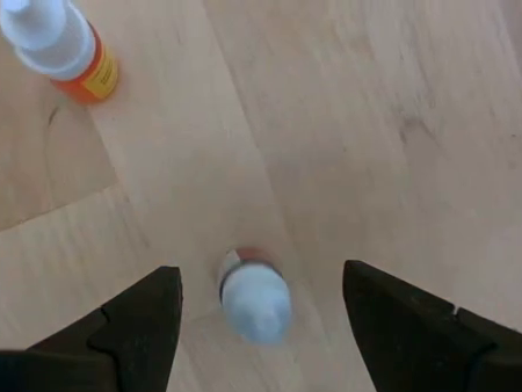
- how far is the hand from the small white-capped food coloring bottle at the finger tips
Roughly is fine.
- 21 millimeters
